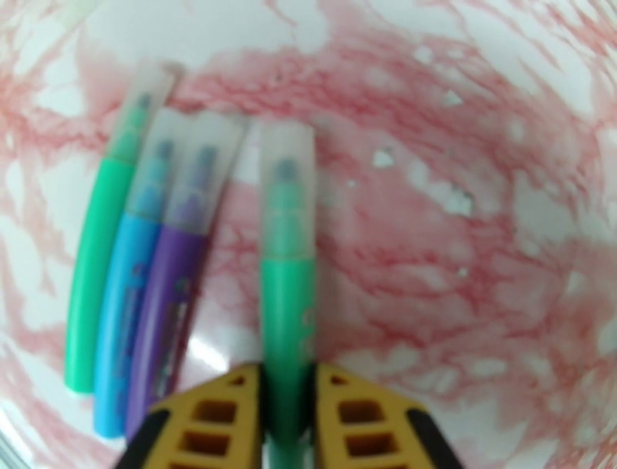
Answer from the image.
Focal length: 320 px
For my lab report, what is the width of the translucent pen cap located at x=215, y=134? about 0.6 inches
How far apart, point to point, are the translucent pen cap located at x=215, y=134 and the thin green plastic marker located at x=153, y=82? about 1.5 inches
